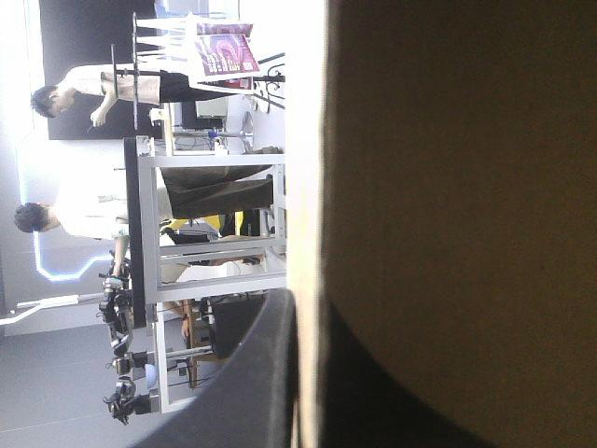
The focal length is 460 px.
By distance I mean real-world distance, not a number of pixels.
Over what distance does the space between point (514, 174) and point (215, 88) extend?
2.96 meters

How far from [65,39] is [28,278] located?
230.9 cm

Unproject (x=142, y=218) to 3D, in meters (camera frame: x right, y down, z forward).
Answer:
(-0.573, 0.068, 1.739)

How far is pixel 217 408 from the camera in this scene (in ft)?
0.23

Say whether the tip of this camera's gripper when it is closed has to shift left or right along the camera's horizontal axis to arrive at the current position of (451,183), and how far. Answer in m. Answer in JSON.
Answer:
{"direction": "right", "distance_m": 0.027}

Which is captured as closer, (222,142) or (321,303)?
(321,303)

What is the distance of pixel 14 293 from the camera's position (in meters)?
4.52

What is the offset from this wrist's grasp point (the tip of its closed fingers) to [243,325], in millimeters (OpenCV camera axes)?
(-427, 1010, 3745)

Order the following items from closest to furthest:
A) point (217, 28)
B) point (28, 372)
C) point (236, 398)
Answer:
1. point (236, 398)
2. point (217, 28)
3. point (28, 372)

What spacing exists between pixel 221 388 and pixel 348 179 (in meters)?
0.04

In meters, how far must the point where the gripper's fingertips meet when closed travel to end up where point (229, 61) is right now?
2.87

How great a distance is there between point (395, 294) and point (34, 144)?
15.098ft

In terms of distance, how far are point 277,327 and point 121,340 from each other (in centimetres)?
251.8

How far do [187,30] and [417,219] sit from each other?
2.97 m

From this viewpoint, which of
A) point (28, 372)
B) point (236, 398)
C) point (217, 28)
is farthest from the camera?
point (28, 372)

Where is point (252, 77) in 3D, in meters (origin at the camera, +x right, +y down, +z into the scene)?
(-0.271, -0.792, 2.948)

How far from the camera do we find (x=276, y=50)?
3303mm

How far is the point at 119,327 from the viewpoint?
2328 mm

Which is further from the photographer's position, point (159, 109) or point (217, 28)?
point (159, 109)

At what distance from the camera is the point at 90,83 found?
3.34 meters

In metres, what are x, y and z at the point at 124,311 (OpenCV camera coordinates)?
(-0.844, 0.548, 2.304)

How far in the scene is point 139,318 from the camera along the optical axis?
1.82m

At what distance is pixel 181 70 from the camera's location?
2833mm

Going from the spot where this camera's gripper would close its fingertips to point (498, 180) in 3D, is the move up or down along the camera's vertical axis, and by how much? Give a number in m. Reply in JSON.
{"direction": "up", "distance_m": 0.035}

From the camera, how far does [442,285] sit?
8.9 centimetres

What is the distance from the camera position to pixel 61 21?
12.249 feet

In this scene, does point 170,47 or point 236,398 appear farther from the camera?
point 170,47
